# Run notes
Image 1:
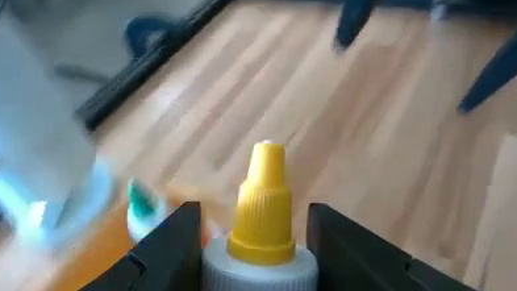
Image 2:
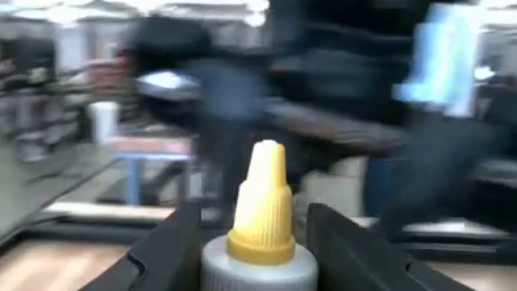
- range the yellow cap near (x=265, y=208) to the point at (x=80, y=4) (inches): 202
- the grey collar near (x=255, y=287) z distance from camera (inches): 3
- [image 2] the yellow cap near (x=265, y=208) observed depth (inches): 3
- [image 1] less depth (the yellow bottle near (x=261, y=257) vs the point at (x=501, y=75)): yellow bottle near (x=261, y=257)
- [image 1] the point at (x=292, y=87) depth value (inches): 20
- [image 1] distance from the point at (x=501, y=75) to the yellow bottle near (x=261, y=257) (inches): 4
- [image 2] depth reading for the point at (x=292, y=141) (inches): 8
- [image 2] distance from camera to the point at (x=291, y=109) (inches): 7
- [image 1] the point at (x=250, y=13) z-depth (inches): 26
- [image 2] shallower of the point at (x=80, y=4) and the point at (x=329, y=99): point at (x=329, y=99)
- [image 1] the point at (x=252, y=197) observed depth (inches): 4
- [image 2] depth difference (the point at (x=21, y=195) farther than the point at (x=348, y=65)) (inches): 125
